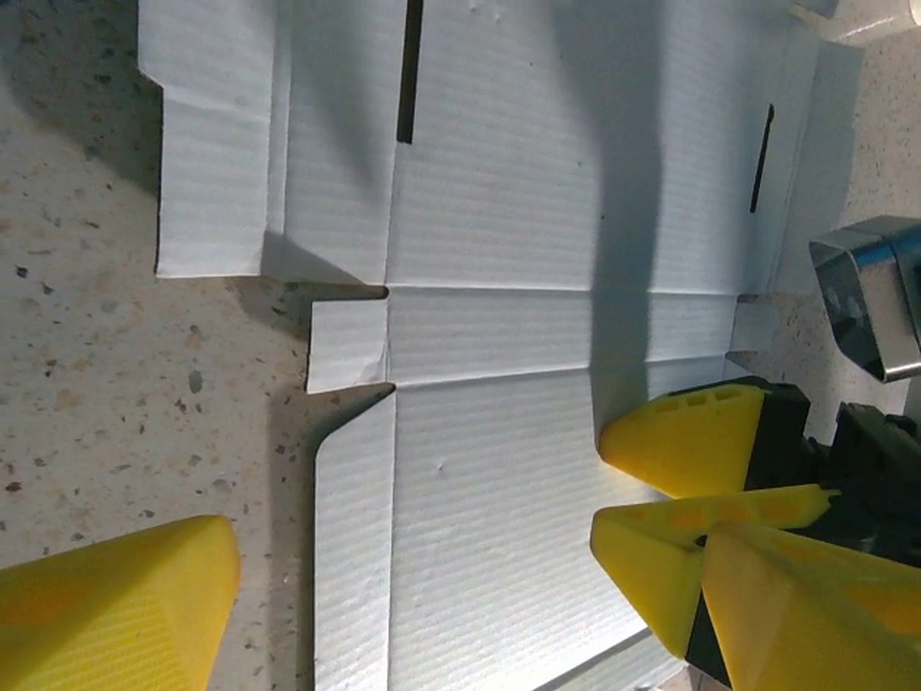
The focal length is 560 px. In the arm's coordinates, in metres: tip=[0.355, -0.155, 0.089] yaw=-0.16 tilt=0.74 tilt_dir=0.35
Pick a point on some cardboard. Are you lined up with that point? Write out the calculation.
Cardboard: at (561, 236)
Spot straight below the gripper: (295, 439)
Error right in the image ≈ 0.101 m
Error up in the image ≈ 0.058 m
Image right, in the arm's axes = (cos(yaw), sin(yaw)) = (cos(-0.16), sin(-0.16)) = (0.987, -0.159)
Image up, in the arm's axes = (-sin(yaw), cos(yaw)) = (0.159, 0.987)
Move = error right · image right + error up · image up = 0.101 · (0.987, -0.159) + 0.058 · (0.159, 0.987) = (0.109, 0.041) m
Goal = tip + move = (0.355, -0.155) + (0.109, 0.041) = (0.464, -0.114) m
Distance to move = √(0.109² + 0.041²) = 0.116 m
Lined up (within 0.02 m)? 0.116 ≥ 0.02, so no
